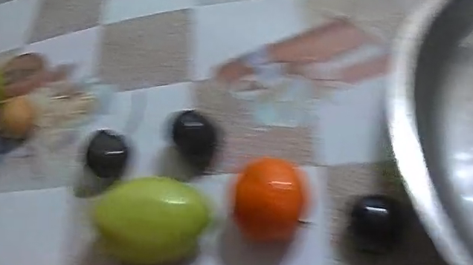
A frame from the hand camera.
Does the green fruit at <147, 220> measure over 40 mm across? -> Yes
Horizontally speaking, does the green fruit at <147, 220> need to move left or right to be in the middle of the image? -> Right
